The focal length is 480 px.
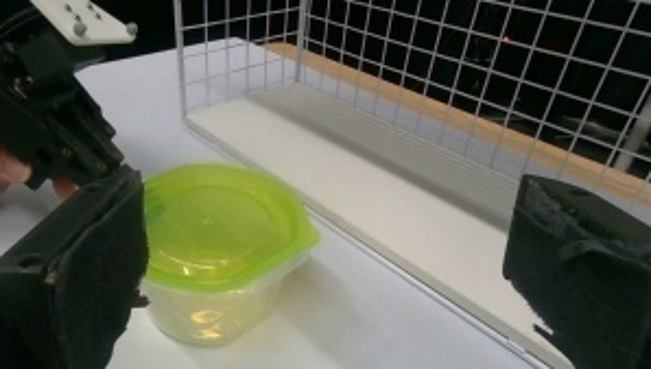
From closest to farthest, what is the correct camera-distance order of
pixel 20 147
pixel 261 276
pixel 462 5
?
pixel 261 276
pixel 20 147
pixel 462 5

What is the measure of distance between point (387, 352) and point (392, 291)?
4.7cm

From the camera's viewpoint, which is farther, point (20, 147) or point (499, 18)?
point (499, 18)

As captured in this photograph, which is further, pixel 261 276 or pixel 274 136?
pixel 274 136

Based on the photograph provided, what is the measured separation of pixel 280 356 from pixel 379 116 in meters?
0.29

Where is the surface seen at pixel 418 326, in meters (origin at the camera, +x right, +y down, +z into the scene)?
(0.053, 0.082, 0.283)

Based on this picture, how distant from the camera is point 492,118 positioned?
0.49 meters

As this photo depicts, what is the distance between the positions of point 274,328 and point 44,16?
0.22 meters

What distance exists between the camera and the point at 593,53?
38.8 centimetres

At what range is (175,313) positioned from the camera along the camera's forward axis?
23.3 centimetres

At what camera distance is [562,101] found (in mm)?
436

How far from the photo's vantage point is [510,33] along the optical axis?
43.2 centimetres

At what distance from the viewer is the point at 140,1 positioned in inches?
26.49

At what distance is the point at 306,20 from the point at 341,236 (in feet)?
0.91

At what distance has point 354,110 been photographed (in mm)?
496

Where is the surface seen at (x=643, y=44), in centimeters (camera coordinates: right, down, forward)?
(22.7, -10.1, 36.2)

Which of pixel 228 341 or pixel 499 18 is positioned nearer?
pixel 228 341

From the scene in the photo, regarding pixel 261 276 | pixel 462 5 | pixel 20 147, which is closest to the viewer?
pixel 261 276

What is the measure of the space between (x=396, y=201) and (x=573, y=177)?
17.8cm

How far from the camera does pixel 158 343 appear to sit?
0.814 ft

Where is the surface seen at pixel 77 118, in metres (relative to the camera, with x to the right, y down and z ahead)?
(-0.157, -0.041, 0.285)

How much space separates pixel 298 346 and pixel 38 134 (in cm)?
18.5

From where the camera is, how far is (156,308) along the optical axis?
0.781ft
